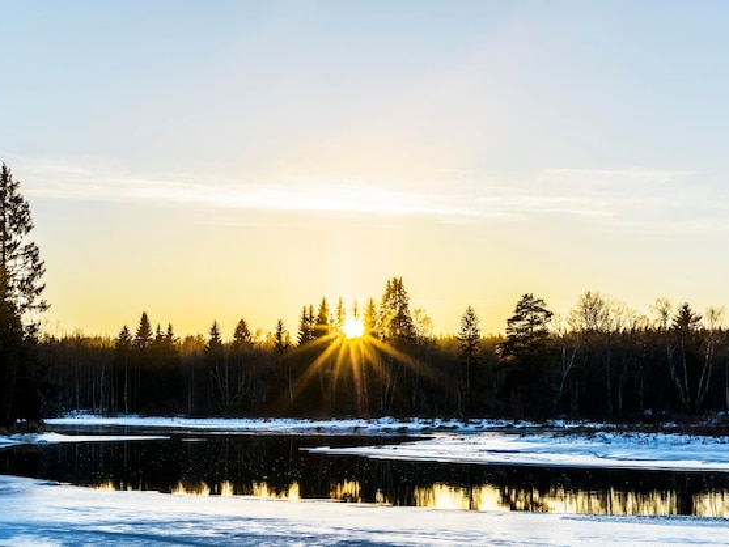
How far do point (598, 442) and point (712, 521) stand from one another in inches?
1100

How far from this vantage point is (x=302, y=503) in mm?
23690

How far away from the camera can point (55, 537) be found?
659 inches

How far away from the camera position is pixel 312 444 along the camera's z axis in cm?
5366

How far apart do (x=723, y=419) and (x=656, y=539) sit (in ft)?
189

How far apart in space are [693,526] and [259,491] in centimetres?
1357

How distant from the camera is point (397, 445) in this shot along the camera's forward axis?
50.3 m

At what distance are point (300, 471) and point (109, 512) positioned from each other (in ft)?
47.0

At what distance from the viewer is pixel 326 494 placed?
26.5 meters

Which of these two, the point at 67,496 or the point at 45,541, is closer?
the point at 45,541

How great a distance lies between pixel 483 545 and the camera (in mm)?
15877

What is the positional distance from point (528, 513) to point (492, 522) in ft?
8.24

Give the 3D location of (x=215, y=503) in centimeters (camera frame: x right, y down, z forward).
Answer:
(-406, 625, 2337)

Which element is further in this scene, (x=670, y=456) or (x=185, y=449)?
(x=185, y=449)

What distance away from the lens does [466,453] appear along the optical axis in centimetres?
4336

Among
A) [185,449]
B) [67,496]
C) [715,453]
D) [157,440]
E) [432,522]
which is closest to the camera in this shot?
[432,522]

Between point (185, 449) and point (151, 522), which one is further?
point (185, 449)

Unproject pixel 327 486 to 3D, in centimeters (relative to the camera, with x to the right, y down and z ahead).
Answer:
(-123, 716, 2887)

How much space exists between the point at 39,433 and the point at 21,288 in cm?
1131

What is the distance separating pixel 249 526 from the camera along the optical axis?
60.5 ft

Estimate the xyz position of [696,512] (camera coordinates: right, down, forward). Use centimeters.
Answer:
(860, 618, 2207)

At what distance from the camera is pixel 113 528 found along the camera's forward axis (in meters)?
17.9

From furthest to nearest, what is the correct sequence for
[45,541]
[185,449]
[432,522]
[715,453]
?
1. [185,449]
2. [715,453]
3. [432,522]
4. [45,541]
